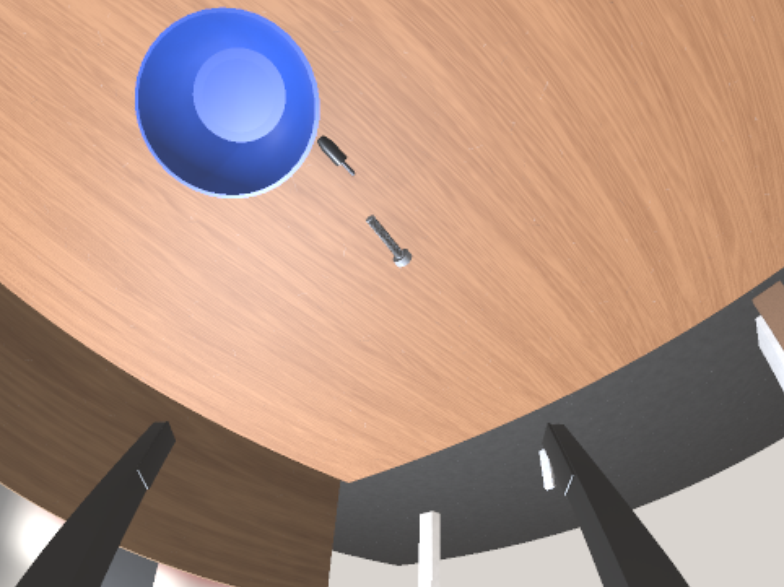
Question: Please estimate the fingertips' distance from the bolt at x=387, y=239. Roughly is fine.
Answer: 23 centimeters.

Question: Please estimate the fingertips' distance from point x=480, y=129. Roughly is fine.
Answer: 24 centimeters.

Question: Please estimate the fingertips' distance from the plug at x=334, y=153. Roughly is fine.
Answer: 22 centimeters.

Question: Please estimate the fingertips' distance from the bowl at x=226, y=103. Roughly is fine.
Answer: 26 centimeters.

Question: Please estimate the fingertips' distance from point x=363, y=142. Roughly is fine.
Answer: 23 centimeters.

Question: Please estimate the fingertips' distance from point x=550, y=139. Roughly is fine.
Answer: 25 centimeters.

